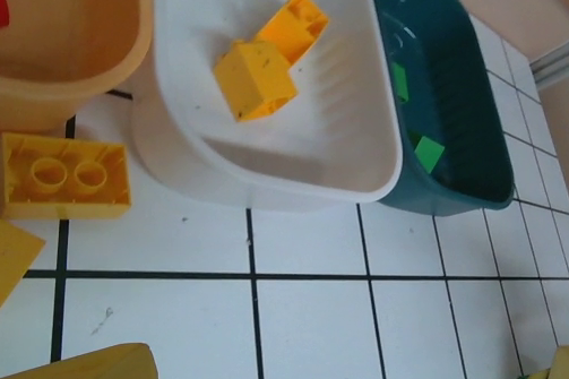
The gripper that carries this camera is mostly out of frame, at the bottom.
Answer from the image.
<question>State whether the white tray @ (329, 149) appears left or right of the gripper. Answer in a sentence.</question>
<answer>For alignment with the white tray, the direction of travel is left.</answer>
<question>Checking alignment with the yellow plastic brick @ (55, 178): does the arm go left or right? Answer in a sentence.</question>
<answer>From the hand's current position, the yellow plastic brick @ (55, 178) is to the left.</answer>
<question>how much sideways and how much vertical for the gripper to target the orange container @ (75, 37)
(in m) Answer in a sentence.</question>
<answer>For the TCP to aim directly at the orange container @ (75, 37), the required in-plane correction is 0.144 m left and 0.047 m up.</answer>
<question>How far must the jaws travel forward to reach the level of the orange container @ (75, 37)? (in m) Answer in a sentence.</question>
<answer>Along the gripper's pointing direction, the orange container @ (75, 37) lies ahead of the fingertips by 0.176 m.</answer>
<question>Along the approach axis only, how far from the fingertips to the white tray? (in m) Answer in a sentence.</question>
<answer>The forward offset of the white tray from the gripper's fingertips along the tool axis is 0.247 m.</answer>
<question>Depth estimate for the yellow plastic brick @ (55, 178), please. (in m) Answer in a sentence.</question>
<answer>The yellow plastic brick @ (55, 178) lies at roughly 0.191 m from the camera.</answer>
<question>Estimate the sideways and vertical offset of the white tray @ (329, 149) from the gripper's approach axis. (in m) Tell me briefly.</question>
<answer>Shift 0.015 m left and 0.040 m down.</answer>
